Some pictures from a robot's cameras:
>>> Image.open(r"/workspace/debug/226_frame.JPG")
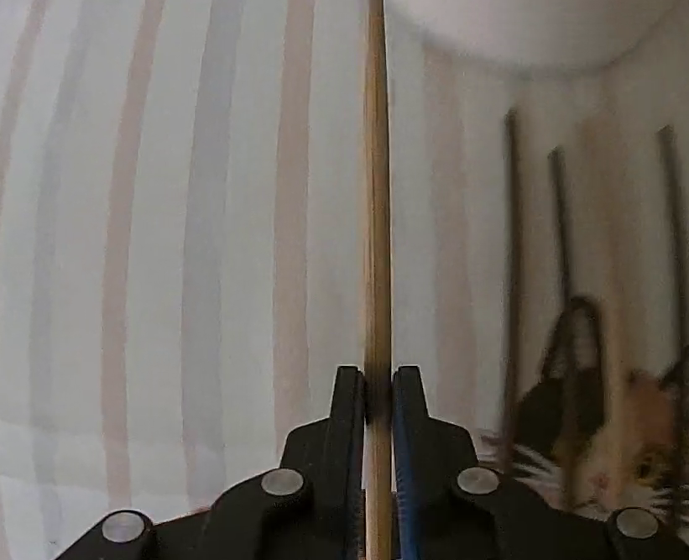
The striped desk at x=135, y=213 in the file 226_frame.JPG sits 19.8 cm from the camera.
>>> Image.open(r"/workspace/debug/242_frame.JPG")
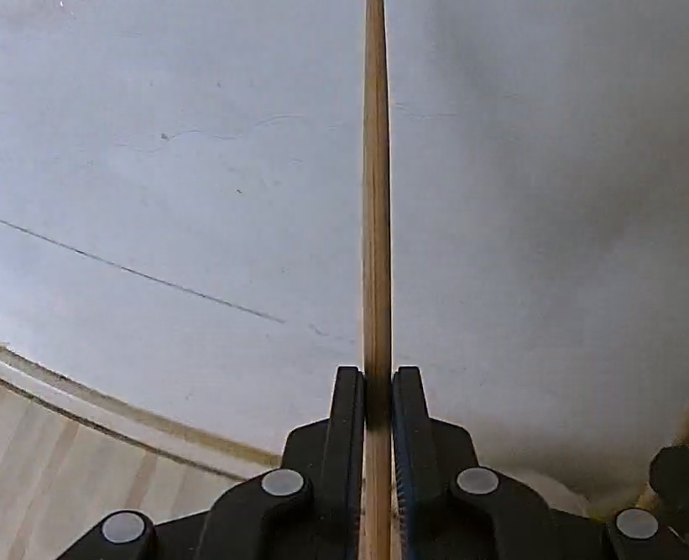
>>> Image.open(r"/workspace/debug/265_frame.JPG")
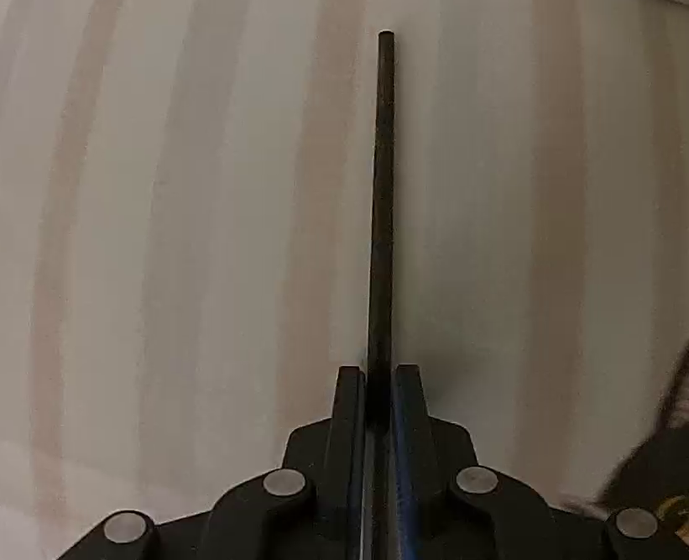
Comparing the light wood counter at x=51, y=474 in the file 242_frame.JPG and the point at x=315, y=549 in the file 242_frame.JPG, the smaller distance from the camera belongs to the point at x=315, y=549 in the file 242_frame.JPG.
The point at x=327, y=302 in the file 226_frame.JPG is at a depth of 19.2 cm.
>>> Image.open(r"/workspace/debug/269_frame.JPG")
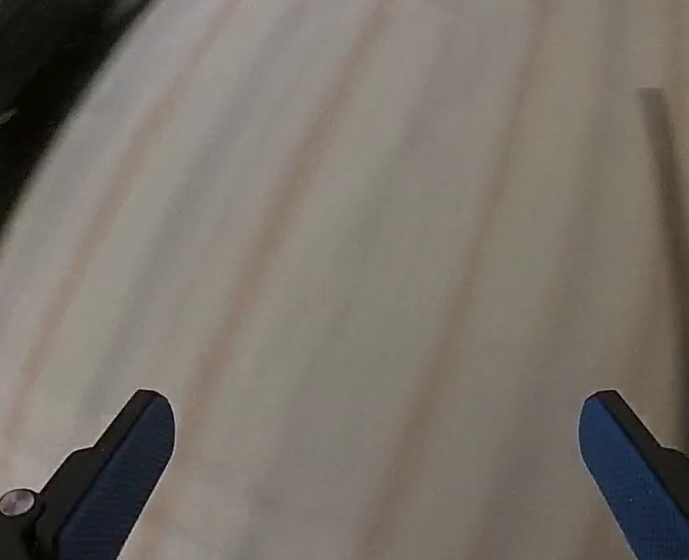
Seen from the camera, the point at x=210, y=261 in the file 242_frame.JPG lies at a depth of 22.4 cm.
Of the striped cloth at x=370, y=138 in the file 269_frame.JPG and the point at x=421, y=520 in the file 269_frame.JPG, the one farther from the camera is the striped cloth at x=370, y=138 in the file 269_frame.JPG.
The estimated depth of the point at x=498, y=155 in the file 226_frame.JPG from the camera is 19.7 cm.
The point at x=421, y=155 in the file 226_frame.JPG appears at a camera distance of 19.8 cm.
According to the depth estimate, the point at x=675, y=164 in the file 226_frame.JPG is 19.4 cm from the camera.
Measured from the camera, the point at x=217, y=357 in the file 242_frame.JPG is 28.1 cm away.
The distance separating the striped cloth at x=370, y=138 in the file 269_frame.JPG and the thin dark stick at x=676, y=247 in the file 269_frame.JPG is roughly 14.1 cm.
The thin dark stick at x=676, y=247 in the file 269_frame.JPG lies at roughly 18.4 cm from the camera.
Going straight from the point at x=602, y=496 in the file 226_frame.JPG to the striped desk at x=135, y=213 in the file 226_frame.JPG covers 22.2 cm.
